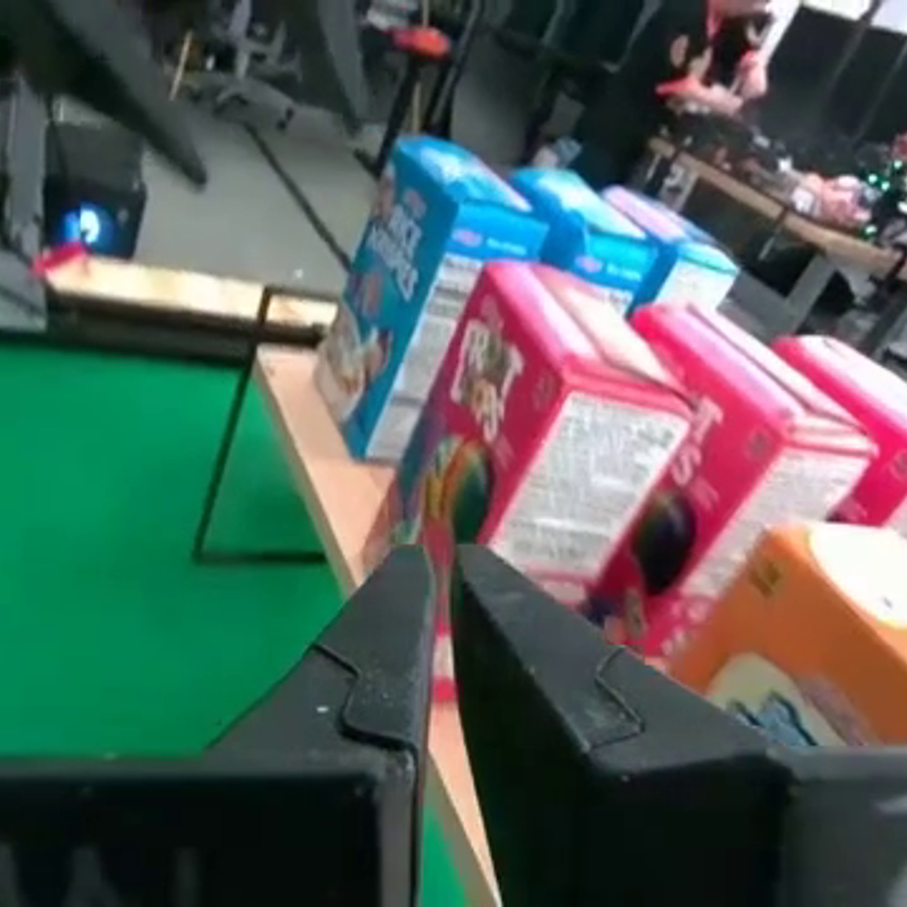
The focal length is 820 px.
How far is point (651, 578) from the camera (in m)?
0.252
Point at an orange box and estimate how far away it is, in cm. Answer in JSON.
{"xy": [850, 651], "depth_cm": 14.8}
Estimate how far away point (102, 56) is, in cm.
23.7
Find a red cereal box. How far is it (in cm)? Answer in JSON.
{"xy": [553, 427], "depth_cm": 20.5}
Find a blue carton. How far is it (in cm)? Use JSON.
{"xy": [452, 222], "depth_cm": 30.3}
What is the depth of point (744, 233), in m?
3.234
